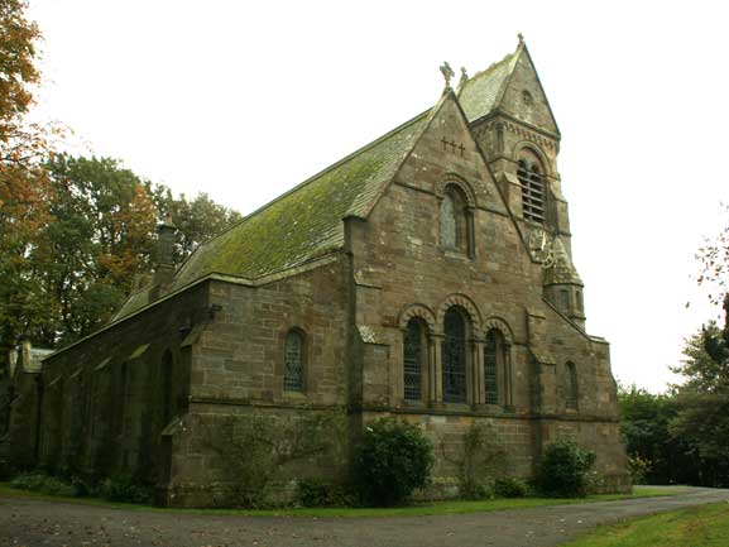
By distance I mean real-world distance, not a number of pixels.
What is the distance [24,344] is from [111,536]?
30.2 metres

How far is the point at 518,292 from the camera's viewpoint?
27.6m

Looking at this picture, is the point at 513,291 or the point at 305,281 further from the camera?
the point at 513,291

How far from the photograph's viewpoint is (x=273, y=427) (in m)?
20.5

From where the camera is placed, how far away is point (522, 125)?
4894cm

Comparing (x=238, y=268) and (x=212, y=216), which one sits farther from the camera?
(x=212, y=216)

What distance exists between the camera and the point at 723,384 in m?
44.4

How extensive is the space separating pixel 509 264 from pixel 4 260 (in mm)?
18618

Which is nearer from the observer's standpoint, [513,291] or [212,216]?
[513,291]

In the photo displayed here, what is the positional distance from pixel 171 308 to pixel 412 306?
25.6 ft

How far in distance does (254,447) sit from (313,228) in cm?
1003

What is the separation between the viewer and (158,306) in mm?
23881

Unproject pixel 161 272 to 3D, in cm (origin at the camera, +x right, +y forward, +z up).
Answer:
(-1039, 3697, 7)

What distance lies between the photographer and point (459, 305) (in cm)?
2560

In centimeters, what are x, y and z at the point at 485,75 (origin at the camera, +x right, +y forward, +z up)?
(875, 5234, 1431)

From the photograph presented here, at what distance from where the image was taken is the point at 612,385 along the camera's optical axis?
1182 inches

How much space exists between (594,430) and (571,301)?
46.1 feet

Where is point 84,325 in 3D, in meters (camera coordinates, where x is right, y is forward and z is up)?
(-18.65, 48.07, -3.44)

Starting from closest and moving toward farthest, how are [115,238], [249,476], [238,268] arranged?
[249,476] < [238,268] < [115,238]

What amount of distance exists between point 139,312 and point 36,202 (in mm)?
5889

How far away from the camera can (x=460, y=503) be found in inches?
866

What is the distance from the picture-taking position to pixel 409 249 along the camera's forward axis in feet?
81.1

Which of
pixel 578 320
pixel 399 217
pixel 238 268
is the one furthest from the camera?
pixel 578 320
